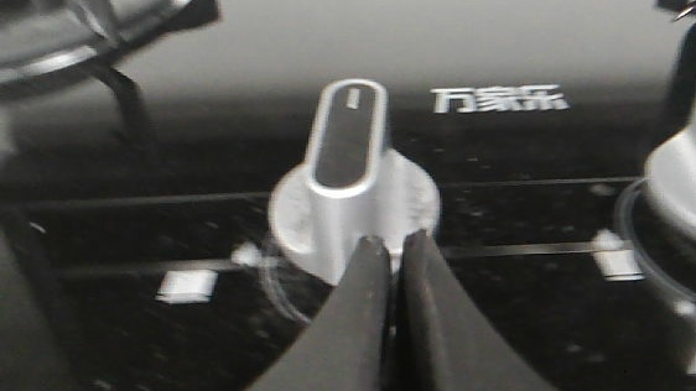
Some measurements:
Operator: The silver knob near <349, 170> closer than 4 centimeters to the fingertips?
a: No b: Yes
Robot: b
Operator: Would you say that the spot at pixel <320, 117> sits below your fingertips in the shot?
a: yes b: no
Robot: b
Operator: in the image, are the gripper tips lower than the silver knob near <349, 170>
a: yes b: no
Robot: a
